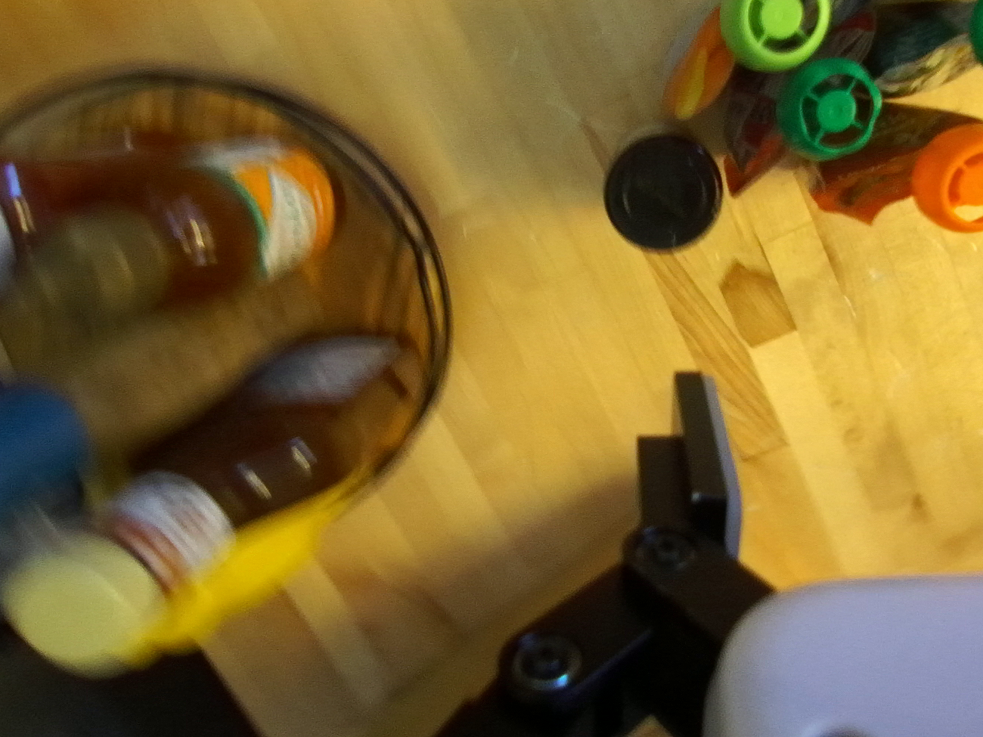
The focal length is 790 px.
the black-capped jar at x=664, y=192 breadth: 45 mm.
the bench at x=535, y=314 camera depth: 424 mm.
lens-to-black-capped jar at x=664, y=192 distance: 293 mm.
